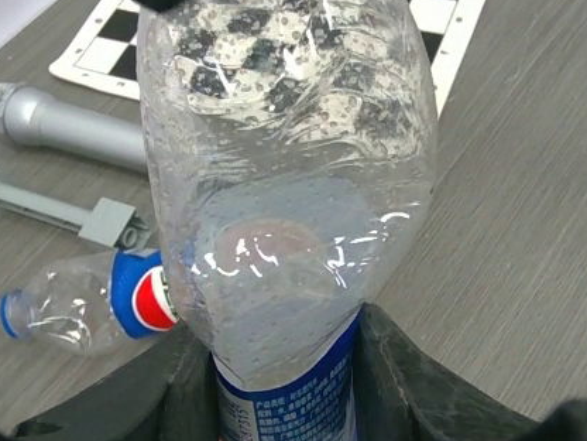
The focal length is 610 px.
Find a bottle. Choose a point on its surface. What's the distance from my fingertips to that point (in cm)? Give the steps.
Where the fingertips would meet: at (283, 318), depth ≈ 14.9 cm
Bottle: at (285, 82), depth ≈ 9.4 cm
Forward = object depth - fingertip depth = 9.4 - 14.9 = -5.5 cm
Right of the fingertips ≈ 0.2 cm
Down from the fingertips ≈ -4.3 cm
Total distance = √(forward² + right² + down²) = √((-5.5)² + 0.2² + (-4.3)²) = 7.0 cm
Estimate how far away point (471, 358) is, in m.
0.35
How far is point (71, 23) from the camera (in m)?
0.56
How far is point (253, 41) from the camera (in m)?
0.09
